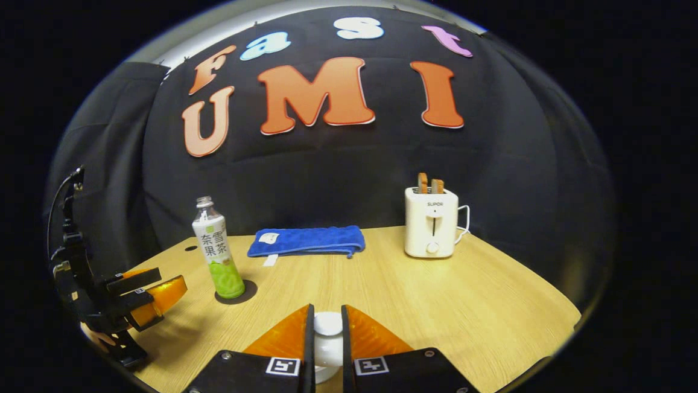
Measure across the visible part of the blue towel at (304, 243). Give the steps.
Physical size ~ 33.8 cm
Endpoints: (251, 245), (364, 241)
Size in the image = sqrt((364 - 251)**2 + (245 - 241)**2) = 113 px
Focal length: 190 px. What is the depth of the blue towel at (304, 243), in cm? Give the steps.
Distance = focal length * physical size / size in the image = 190 * 33.8 / 113 = 56.8 cm
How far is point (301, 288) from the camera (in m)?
0.35
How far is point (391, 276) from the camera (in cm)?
36.3
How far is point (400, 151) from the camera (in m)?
0.56
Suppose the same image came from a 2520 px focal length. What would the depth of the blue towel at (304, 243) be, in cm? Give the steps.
Distance = focal length * physical size / size in the image = 2520 * 33.8 / 113 = 753.8 cm
